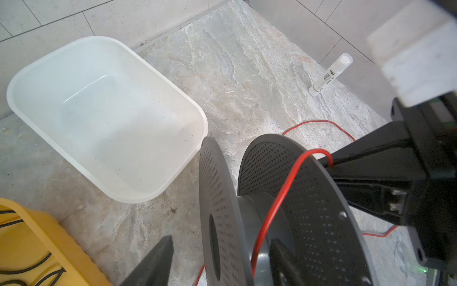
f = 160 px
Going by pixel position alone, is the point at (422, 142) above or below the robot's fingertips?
The point at (422, 142) appears above the robot's fingertips in the image.
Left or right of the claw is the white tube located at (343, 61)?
It's right for the white tube located at (343, 61).
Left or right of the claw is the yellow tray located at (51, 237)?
It's left for the yellow tray located at (51, 237).
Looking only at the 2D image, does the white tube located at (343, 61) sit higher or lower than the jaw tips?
In the 2D image, the white tube located at (343, 61) appears higher than the jaw tips.
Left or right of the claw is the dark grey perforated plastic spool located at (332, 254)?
It's right for the dark grey perforated plastic spool located at (332, 254).
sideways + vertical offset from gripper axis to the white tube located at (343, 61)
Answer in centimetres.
The alignment correction needed for the white tube located at (343, 61) in the gripper's frame is 25.0 centimetres to the right and 9.7 centimetres up.
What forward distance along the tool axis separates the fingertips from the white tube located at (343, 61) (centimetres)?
Roughly 29.6 centimetres.
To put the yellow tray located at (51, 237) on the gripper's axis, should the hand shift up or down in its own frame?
In the tool frame, pointing straight at the yellow tray located at (51, 237) requires the gripper to move down.
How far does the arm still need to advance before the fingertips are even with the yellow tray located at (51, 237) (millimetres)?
Roughly 51 millimetres ahead of the tips.
